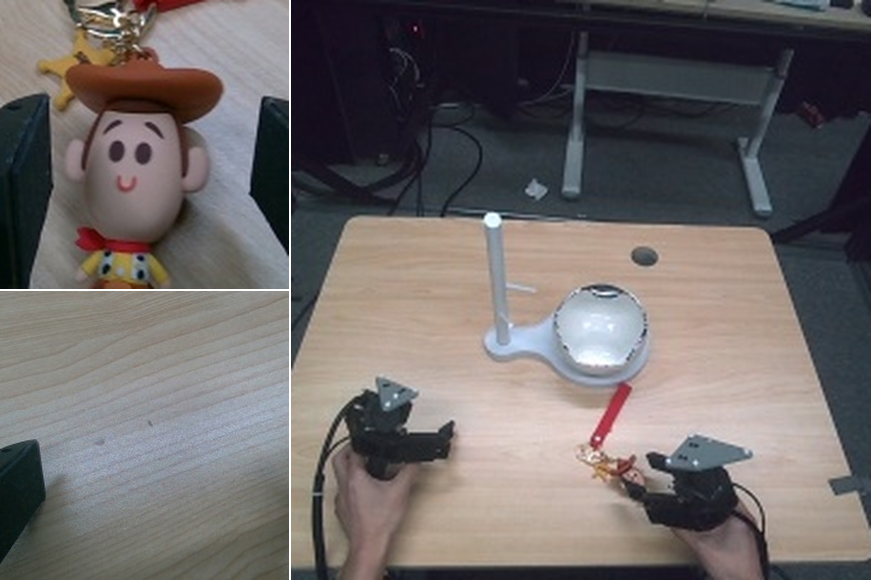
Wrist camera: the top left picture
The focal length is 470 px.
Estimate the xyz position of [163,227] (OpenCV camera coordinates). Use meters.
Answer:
(0.004, 0.020, 0.112)

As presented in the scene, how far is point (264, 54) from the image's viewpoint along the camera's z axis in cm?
15.0

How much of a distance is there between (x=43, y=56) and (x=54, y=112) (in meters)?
0.022

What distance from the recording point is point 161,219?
110mm

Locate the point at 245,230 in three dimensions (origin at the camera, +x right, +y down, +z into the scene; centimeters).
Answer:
(2.6, 2.2, 12.4)

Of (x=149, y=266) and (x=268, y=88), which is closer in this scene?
(x=149, y=266)

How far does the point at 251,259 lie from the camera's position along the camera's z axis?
0.396 feet

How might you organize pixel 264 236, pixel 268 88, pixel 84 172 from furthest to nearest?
1. pixel 268 88
2. pixel 264 236
3. pixel 84 172

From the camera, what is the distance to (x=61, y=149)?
0.452 ft

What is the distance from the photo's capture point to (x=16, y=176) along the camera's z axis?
0.073 meters

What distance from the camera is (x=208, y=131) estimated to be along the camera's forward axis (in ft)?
0.452

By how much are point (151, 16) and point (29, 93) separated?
1.90 inches

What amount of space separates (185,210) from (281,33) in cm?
6.9

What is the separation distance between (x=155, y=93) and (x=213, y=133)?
0.128 ft

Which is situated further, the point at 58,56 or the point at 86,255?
the point at 58,56

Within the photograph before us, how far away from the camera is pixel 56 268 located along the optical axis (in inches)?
4.79

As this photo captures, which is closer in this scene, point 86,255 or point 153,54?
point 86,255

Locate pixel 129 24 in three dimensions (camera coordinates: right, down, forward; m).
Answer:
(-0.005, -0.040, 0.153)

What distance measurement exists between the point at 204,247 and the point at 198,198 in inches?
0.53

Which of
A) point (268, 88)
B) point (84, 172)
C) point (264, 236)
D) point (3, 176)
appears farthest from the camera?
point (268, 88)

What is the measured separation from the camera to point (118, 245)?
4.33 inches

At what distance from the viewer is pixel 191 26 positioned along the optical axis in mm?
156
